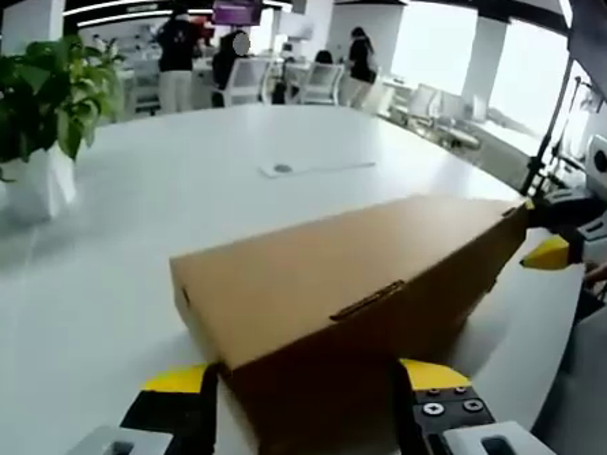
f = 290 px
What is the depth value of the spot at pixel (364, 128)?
97.9 centimeters

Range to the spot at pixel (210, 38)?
450.3 centimeters

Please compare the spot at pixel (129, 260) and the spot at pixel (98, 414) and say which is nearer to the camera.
The spot at pixel (98, 414)

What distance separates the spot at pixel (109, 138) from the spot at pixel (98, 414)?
78.4 centimeters

